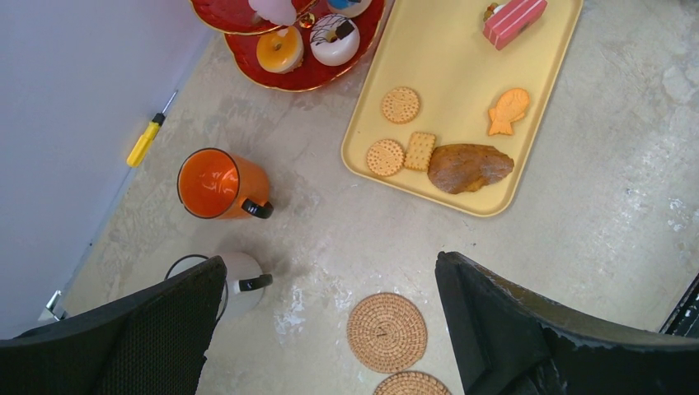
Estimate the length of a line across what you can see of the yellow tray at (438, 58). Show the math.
Real size ~ 22.3 cm
Edges: (376, 53), (542, 113)
Apparent size = sqrt((542 - 376)**2 + (113 - 53)**2) = 177 px
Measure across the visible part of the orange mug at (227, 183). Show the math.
Real size ~ 11.2 cm
Edges: (177, 183), (268, 183)
Apparent size = 268 - 177 = 91 px
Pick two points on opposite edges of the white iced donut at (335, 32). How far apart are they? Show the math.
Real size ~ 6.6 cm
Edges: (310, 40), (359, 40)
Apparent size = 359 - 310 = 49 px
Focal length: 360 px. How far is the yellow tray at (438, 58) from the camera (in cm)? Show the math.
Distance = focal length * real size / apparent size = 360 * 22.3 / 177 = 45.4 cm
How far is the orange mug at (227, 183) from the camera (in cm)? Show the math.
Distance = focal length * real size / apparent size = 360 * 11.2 / 91 = 44.3 cm
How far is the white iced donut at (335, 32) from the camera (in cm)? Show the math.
Distance = focal length * real size / apparent size = 360 * 6.6 / 49 = 48.5 cm
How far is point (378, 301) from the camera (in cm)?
44.9
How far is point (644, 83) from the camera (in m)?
0.400
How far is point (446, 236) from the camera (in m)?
0.439
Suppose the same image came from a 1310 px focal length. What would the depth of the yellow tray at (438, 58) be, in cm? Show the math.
Distance = focal length * real size / apparent size = 1310 * 22.3 / 177 = 165.0 cm
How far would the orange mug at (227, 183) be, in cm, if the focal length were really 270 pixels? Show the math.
Distance = focal length * real size / apparent size = 270 * 11.2 / 91 = 33.2 cm
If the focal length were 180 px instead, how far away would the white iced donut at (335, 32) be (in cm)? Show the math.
Distance = focal length * real size / apparent size = 180 * 6.6 / 49 = 24.2 cm
